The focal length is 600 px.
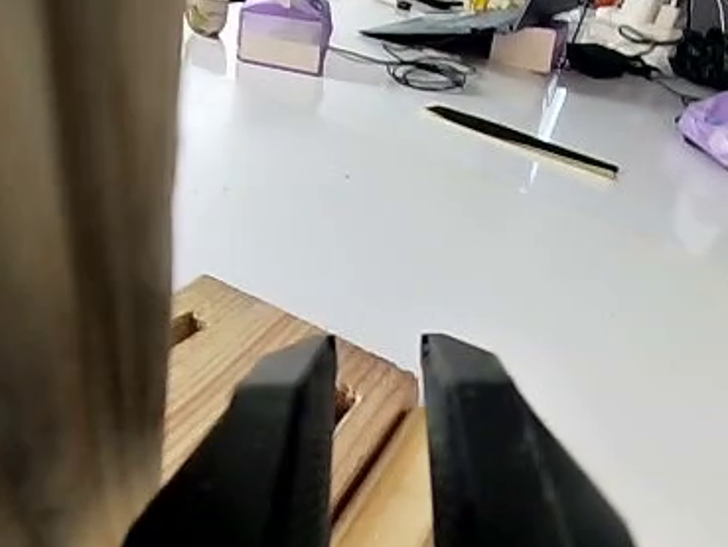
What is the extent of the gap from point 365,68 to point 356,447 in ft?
2.22

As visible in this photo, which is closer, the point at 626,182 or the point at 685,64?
the point at 626,182

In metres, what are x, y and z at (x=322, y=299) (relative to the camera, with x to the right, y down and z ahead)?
(-0.025, 0.016, 0.364)

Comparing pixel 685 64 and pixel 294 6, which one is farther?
pixel 685 64

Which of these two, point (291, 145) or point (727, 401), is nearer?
point (727, 401)

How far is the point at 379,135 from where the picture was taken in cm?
60.5

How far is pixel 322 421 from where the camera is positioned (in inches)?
3.42

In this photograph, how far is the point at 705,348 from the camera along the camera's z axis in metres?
0.38

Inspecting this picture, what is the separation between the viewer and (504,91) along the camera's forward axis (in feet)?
2.65

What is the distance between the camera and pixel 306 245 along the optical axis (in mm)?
413

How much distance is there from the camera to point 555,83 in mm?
884

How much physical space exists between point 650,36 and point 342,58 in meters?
0.74

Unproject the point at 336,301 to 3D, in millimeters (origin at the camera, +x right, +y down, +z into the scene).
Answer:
(-17, 17, 364)

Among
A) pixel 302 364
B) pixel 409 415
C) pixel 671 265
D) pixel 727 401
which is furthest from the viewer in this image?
pixel 671 265

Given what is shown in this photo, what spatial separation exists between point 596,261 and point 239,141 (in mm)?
317

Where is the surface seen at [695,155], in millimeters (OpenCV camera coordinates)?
(406, -145, 723)

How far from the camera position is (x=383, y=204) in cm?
48.3

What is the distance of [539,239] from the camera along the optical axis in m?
0.47

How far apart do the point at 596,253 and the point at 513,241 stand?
0.228 ft

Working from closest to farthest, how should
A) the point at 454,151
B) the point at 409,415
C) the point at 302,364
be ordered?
1. the point at 302,364
2. the point at 409,415
3. the point at 454,151

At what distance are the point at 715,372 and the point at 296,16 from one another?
0.56 m

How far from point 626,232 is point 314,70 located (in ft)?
1.32

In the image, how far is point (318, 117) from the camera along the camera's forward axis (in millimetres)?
614
